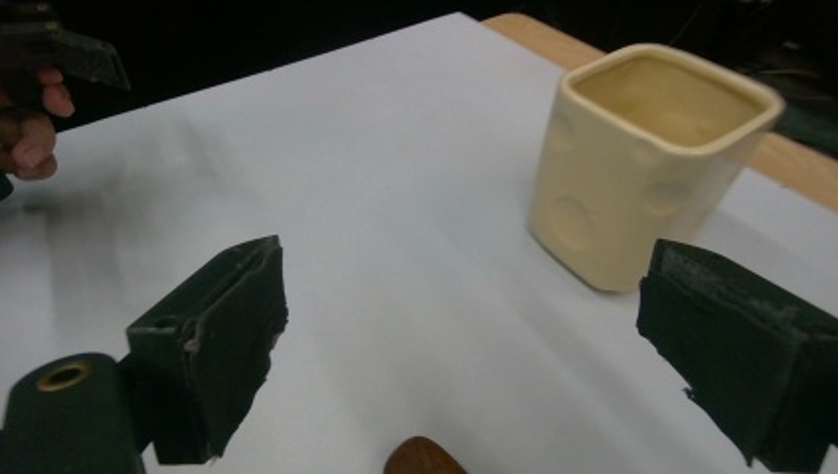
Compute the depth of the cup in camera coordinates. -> 24.8 centimetres.
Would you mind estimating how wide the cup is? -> 10.1 centimetres.
